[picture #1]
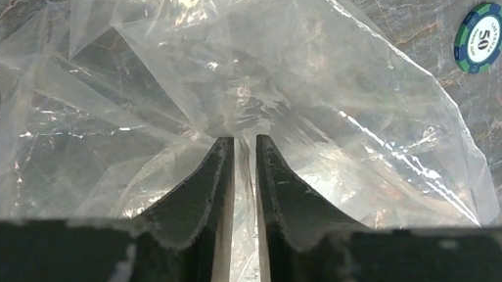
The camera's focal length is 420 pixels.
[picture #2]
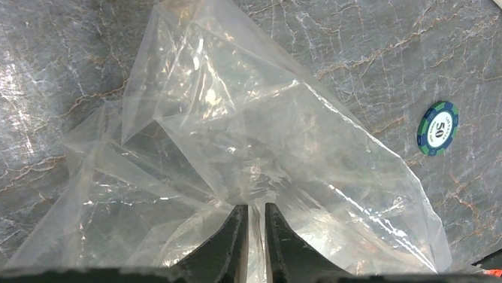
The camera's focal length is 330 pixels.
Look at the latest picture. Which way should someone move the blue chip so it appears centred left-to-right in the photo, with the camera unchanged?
Left

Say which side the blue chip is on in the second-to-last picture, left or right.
Right

